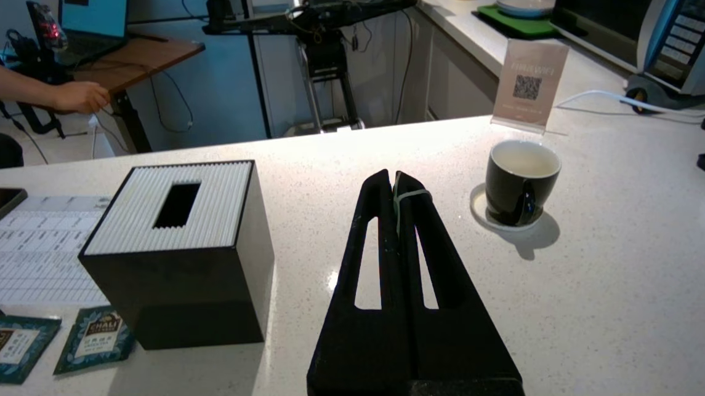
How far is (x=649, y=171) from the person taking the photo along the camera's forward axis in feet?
2.099

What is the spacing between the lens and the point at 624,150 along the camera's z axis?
689mm

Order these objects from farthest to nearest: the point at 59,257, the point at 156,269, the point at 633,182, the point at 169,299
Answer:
1. the point at 633,182
2. the point at 59,257
3. the point at 169,299
4. the point at 156,269

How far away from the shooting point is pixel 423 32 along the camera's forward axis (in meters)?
1.614

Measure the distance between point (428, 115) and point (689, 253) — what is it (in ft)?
4.274

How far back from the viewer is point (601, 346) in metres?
0.414

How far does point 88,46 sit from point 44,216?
0.931 meters

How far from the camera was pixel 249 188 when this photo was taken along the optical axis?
39.3 centimetres

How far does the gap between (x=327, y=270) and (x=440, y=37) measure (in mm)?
1207

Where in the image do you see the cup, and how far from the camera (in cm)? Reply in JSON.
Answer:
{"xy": [521, 179], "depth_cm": 49.3}

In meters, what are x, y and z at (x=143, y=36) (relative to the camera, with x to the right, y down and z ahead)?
(-0.721, -0.559, 1.397)

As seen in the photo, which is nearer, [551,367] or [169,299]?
[169,299]

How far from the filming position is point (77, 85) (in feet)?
3.283

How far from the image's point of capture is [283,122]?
6.634 feet

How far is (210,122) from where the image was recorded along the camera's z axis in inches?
74.37

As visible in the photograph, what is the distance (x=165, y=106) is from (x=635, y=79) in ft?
5.612

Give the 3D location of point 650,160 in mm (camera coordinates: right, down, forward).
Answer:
(504, -63, 663)

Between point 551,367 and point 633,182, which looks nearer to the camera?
point 551,367
